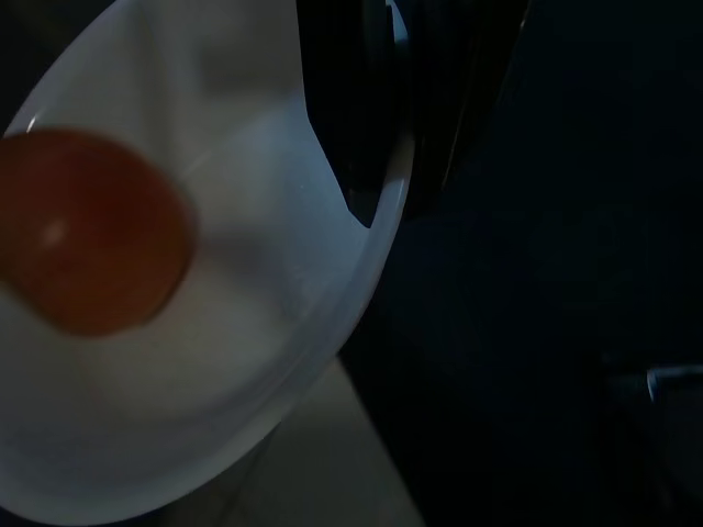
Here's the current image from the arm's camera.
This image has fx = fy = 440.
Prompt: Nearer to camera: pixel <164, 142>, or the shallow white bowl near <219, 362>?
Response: The shallow white bowl near <219, 362> is nearer the lens.

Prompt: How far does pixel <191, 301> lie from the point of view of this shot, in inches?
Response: It's 5.5in away.

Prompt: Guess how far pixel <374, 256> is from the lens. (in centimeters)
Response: Looks like 7.9cm.

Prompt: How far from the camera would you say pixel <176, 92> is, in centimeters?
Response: It's 15.6cm away.

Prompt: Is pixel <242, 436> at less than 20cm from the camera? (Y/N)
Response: Y

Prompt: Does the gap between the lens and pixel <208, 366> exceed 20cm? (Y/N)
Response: N

